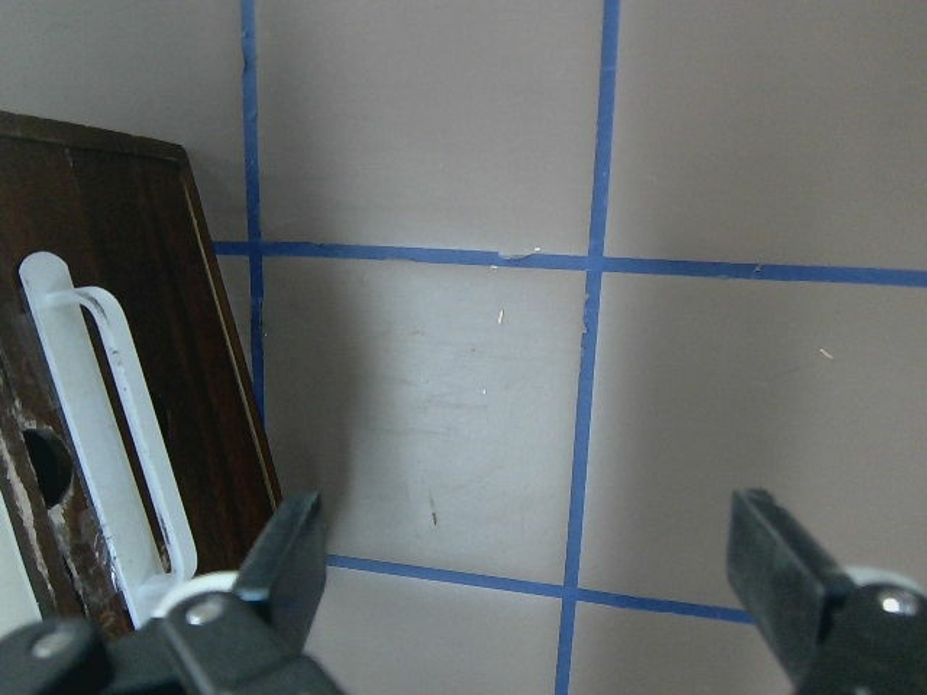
| camera depth of the white handle at (55, 303) | 12.9 in |
| the white handle at (55, 303) L/R | left |
